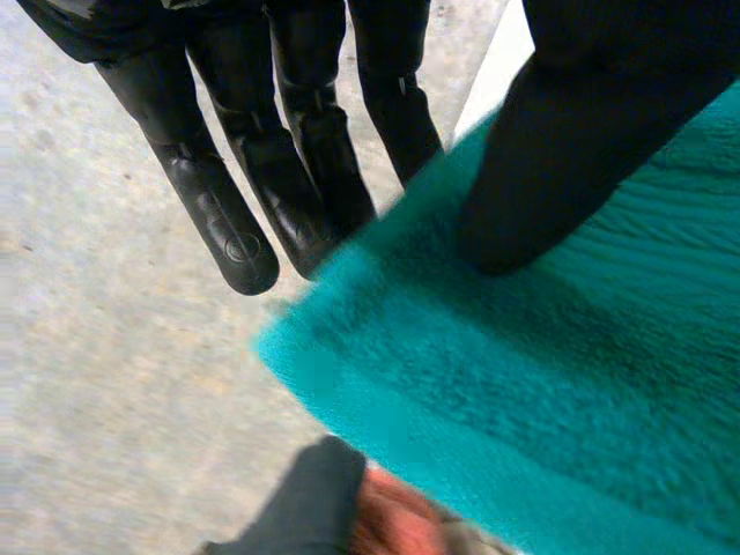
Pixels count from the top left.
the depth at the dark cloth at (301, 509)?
14.8cm

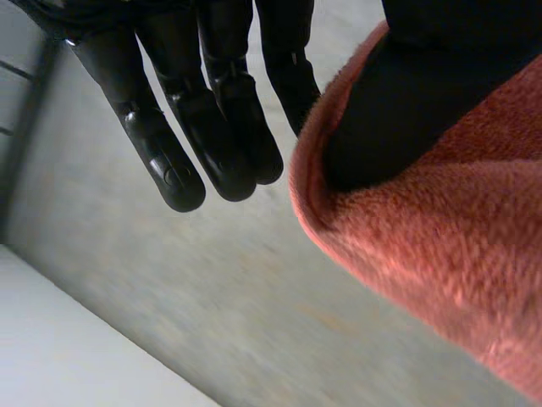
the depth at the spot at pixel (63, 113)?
98.6cm

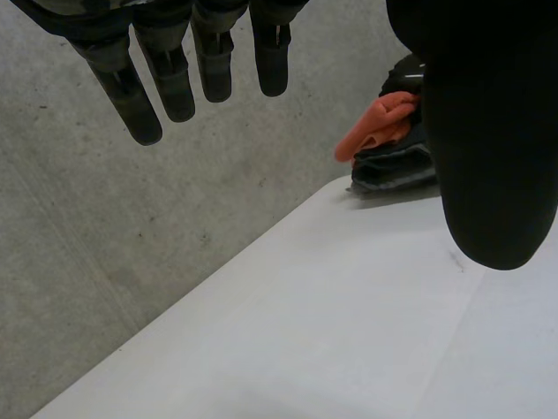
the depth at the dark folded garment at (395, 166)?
57.5cm

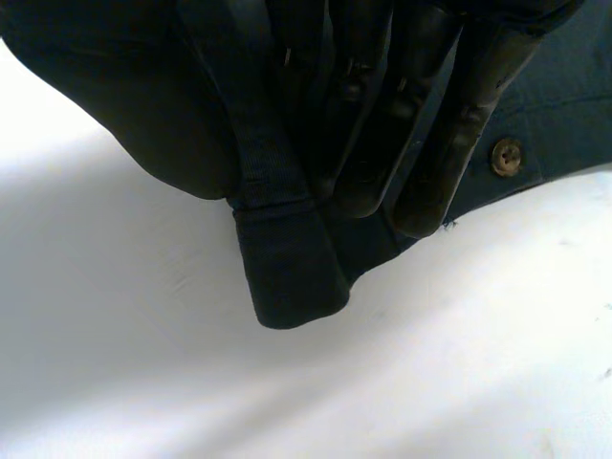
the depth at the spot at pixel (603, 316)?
20.1cm

